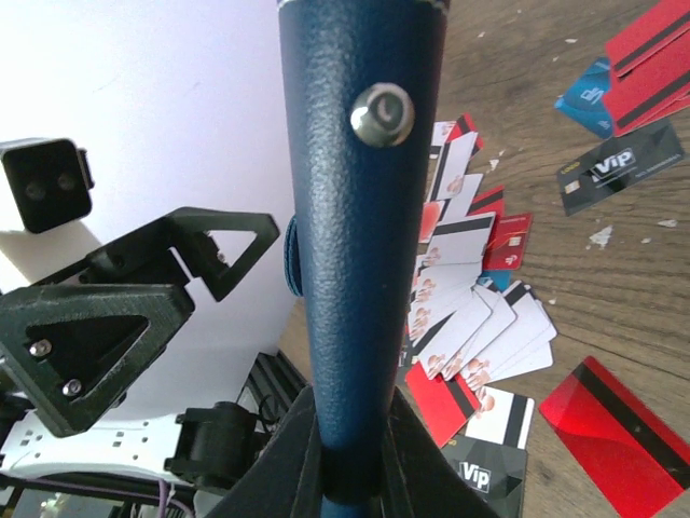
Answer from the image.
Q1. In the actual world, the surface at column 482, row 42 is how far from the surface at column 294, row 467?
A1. Approximately 631 mm.

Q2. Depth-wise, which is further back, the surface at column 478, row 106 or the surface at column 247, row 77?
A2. The surface at column 247, row 77 sits farther back.

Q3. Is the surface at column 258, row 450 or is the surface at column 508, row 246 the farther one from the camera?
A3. The more distant is the surface at column 258, row 450.

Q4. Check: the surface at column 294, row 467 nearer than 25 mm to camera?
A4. no

